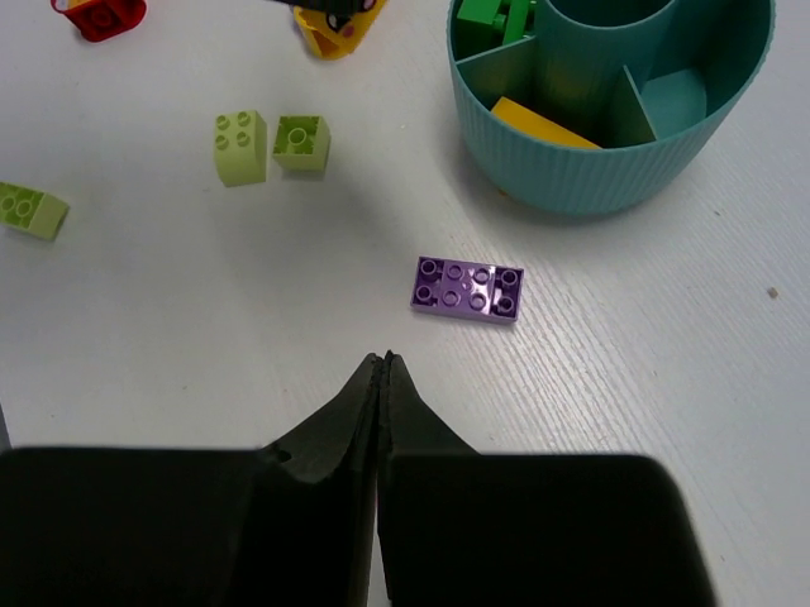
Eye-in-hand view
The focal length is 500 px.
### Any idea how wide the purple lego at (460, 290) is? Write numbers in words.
three centimetres

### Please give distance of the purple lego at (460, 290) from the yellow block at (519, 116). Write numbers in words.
ten centimetres

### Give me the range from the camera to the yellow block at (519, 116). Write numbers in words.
twenty-six centimetres

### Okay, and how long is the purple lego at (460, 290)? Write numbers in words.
six centimetres

